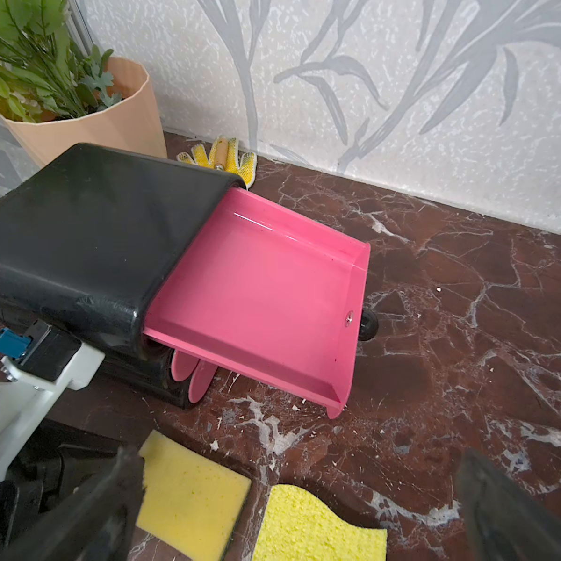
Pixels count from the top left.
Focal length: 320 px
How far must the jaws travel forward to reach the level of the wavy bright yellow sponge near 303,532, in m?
Approx. 0.096 metres

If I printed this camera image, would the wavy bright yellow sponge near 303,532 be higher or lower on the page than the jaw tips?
Lower

